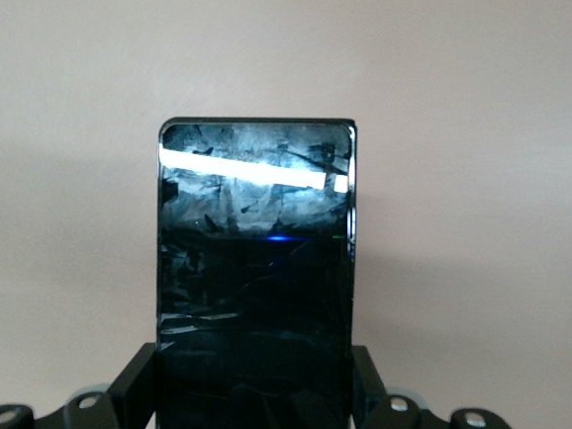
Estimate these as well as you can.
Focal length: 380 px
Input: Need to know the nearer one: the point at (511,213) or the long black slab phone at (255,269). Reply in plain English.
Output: The long black slab phone at (255,269), by the look of it.
